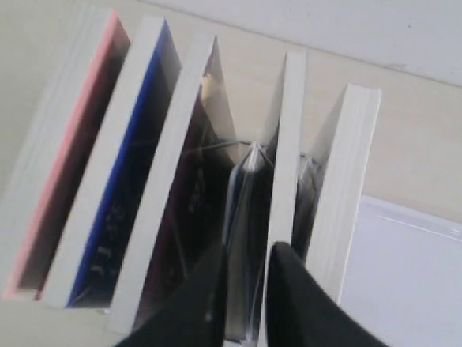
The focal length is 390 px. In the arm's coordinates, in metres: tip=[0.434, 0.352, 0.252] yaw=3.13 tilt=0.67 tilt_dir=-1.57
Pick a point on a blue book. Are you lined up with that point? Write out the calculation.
Blue book: at (127, 164)
Going straight down, the gripper lands at: (245, 286)
Gap right in the picture ≈ -0.060 m
Gap up in the picture ≈ 0.053 m
Picture right, in the arm's axes = (cos(yaw), sin(yaw)) = (cos(3.13), sin(3.13)) = (-1.000, 0.012)
Picture up, in the arm's axes = (-sin(yaw), cos(yaw)) = (-0.012, -1.000)
Move = gap right × picture right + gap up × picture up = -0.060 × (-1.000, 0.012) + 0.053 × (-0.012, -1.000) = (0.059, -0.054) m
Target = tip + move = (0.434, 0.352) + (0.059, -0.054) = (0.493, 0.298) m
Distance to move = √(0.059² + (-0.054)²) = 0.080 m
Lined up (within 0.02 m)? 0.080 ≥ 0.02, so no
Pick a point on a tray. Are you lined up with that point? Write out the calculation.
Tray: at (426, 286)
Going straight down, the gripper lands at: (245, 286)
Gap right in the picture ≈ 0.167 m
Gap up in the picture ≈ 0.004 m
Picture right, in the arm's axes = (cos(yaw), sin(yaw)) = (cos(3.13), sin(3.13)) = (-1.000, 0.012)
Picture up, in the arm's axes = (-sin(yaw), cos(yaw)) = (-0.012, -1.000)
Move = gap right × picture right + gap up × picture up = 0.167 × (-1.000, 0.012) + 0.004 × (-0.012, -1.000) = (-0.167, -0.002) m
Target = tip + move = (0.434, 0.352) + (-0.167, -0.002) = (0.267, 0.350) m
Distance to move = √((-0.167)² + (-0.002)²) = 0.167 m
Lined up (within 0.02 m)? 0.167 ≥ 0.02, so no
